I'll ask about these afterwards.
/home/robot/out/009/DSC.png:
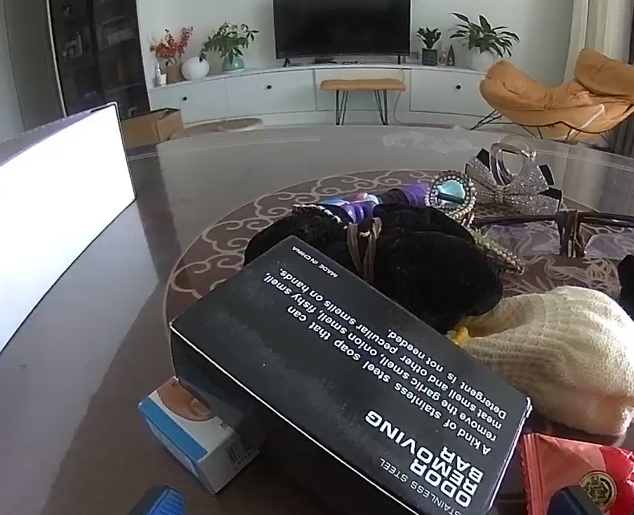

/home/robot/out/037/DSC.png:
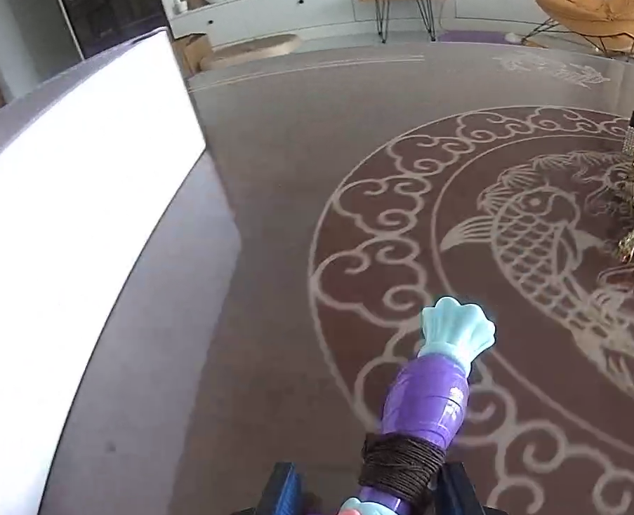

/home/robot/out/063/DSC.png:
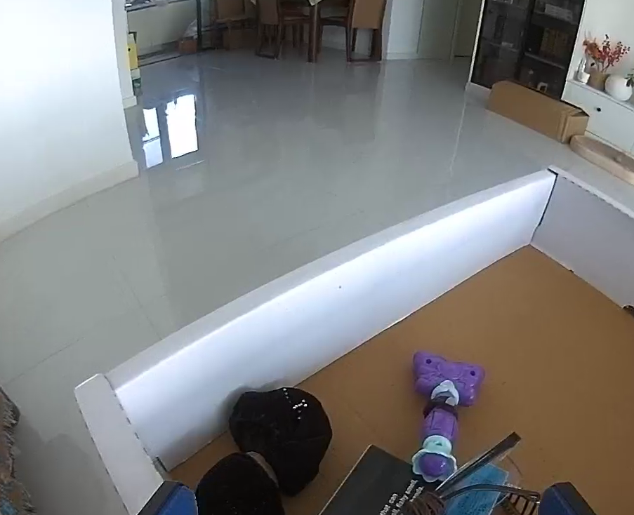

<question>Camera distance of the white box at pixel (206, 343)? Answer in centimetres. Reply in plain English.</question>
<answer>About 21.2cm.</answer>
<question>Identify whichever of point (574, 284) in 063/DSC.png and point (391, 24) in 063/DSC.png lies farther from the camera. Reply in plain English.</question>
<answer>Point (391, 24) in 063/DSC.png is more distant.</answer>
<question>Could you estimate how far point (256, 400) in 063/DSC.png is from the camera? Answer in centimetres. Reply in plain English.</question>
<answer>24.3cm from the camera.</answer>
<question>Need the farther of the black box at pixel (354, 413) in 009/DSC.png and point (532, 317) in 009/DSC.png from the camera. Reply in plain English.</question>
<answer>Point (532, 317) in 009/DSC.png, it's more distant.</answer>
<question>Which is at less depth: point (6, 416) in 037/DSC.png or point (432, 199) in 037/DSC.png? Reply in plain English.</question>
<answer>Point (6, 416) in 037/DSC.png is closest.</answer>
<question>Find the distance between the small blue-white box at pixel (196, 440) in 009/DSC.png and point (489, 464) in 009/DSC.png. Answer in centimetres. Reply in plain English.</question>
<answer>About 9.4cm apart.</answer>
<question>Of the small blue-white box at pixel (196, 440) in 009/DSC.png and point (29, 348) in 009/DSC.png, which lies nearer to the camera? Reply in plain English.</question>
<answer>The closer one is the small blue-white box at pixel (196, 440) in 009/DSC.png.</answer>
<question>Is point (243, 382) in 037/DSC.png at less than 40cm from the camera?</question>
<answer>Yep.</answer>
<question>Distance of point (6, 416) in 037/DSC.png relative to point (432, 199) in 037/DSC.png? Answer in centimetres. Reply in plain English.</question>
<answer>Somewhere around 22.0cm.</answer>
